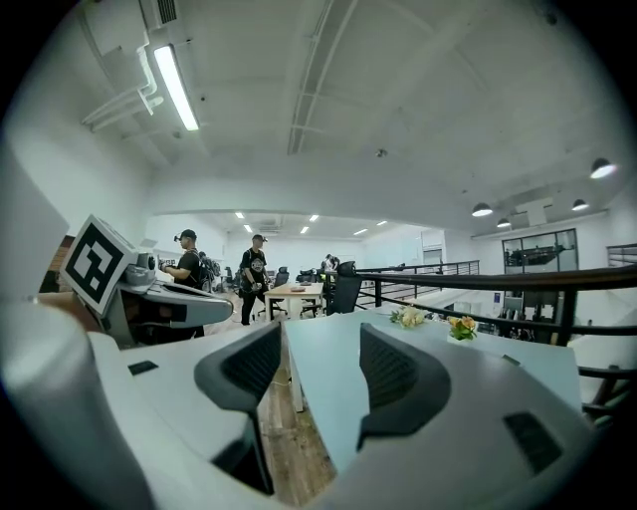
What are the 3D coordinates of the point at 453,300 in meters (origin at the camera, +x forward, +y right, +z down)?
(3.675, 4.203, 1.522)

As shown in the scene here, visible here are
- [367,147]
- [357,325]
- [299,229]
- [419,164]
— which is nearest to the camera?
[357,325]

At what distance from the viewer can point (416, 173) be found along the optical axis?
10.918 ft

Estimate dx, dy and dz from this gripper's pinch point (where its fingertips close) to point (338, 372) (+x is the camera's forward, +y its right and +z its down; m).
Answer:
(0.305, 0.070, 0.339)

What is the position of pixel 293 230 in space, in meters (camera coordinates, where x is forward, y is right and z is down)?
(5.535, -0.983, -0.796)

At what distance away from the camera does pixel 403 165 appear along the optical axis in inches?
124.88

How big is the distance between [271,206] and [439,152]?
12.491 feet

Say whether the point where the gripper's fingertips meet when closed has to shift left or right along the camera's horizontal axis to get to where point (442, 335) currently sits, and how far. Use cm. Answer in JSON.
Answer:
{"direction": "right", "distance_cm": 58.4}

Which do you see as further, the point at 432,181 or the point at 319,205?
the point at 432,181

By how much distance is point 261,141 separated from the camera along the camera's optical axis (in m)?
2.36

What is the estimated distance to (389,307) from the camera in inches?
42.52

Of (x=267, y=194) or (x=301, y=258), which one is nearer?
(x=267, y=194)

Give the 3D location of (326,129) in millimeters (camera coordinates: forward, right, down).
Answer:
(2289, 137, -2211)

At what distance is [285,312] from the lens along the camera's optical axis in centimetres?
335.6

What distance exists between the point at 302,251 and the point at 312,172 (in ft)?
10.85

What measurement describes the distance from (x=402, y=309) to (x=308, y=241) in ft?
16.35

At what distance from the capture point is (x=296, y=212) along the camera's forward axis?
2733 mm

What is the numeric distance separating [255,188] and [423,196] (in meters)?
4.12

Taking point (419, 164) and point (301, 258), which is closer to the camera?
point (419, 164)

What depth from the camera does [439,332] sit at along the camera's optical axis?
569 millimetres

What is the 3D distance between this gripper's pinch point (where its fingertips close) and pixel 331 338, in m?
0.67

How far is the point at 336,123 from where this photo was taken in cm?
212.4

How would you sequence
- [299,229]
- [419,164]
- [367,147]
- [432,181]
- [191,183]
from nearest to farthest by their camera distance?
[191,183] < [367,147] < [419,164] < [432,181] < [299,229]

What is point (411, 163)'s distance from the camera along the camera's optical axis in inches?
120.08

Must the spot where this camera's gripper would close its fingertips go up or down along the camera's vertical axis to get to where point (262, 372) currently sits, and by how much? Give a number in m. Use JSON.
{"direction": "down", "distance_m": 0.018}

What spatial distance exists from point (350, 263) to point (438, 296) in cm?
369.7

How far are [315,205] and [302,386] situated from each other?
275.5 centimetres
